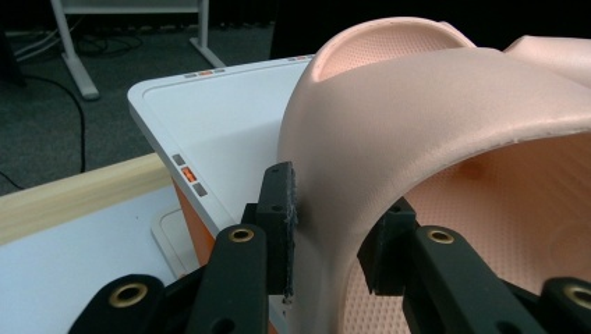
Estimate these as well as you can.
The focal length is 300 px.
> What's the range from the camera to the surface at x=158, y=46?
It's about 194.1 centimeters away.
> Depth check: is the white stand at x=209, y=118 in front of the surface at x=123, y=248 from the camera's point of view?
Yes
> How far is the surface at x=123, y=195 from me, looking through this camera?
Approximately 37.2 centimeters.
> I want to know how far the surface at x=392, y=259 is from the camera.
Around 7.6 centimeters.
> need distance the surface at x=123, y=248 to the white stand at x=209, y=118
About 18.8 centimeters apart.
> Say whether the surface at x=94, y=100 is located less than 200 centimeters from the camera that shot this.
Yes
